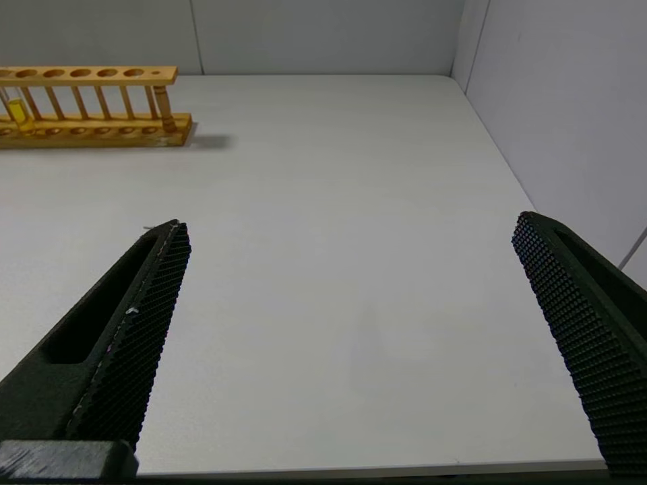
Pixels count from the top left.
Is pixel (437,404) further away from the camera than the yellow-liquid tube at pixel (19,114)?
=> no
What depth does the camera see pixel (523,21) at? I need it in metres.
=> Somewhere near 0.541 metres.
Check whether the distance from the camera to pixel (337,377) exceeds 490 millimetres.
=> no
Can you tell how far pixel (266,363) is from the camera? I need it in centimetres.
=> 30.1 centimetres.
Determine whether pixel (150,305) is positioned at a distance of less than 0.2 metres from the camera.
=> yes
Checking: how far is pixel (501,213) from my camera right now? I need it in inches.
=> 19.3 inches, roughly.
